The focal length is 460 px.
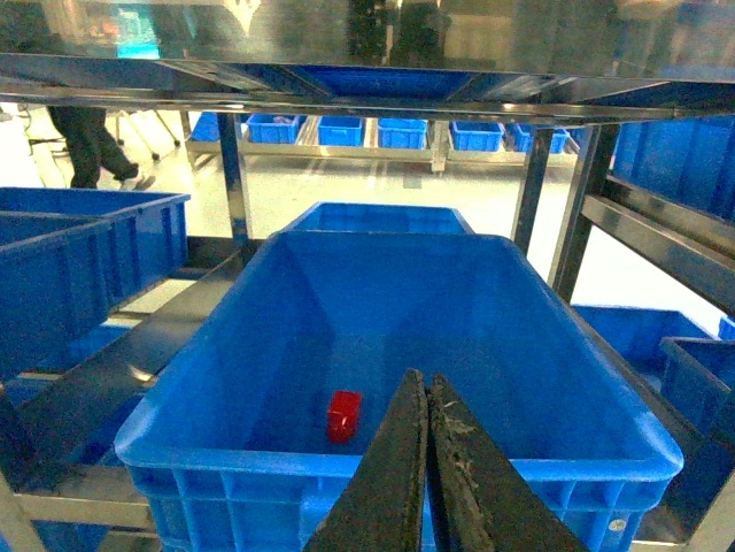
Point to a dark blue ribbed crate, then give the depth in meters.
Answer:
(231, 459), 0.250 meters

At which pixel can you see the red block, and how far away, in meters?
(342, 415), 0.475 meters

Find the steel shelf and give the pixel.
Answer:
(345, 99)

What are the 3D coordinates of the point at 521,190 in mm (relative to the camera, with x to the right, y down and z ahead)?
(324, -214, 1009)

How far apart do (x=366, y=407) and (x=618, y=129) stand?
0.734 meters

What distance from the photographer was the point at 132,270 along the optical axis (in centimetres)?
87.3

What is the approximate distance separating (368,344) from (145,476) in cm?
43.2

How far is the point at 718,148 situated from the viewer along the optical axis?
0.706 metres

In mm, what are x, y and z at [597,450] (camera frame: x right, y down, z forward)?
(160, 116, 328)

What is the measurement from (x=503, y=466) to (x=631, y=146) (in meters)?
1.082

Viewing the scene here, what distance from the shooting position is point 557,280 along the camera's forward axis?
1.019m

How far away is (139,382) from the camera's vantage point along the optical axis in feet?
2.113

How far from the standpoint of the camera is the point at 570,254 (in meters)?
1.005

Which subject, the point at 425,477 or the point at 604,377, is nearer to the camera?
the point at 425,477

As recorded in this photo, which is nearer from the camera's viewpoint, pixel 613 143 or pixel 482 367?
pixel 482 367

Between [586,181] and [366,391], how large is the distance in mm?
667

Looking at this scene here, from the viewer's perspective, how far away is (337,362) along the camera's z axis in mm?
630

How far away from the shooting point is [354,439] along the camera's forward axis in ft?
1.619

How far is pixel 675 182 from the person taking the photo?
80.6 centimetres

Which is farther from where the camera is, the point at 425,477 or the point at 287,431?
the point at 287,431
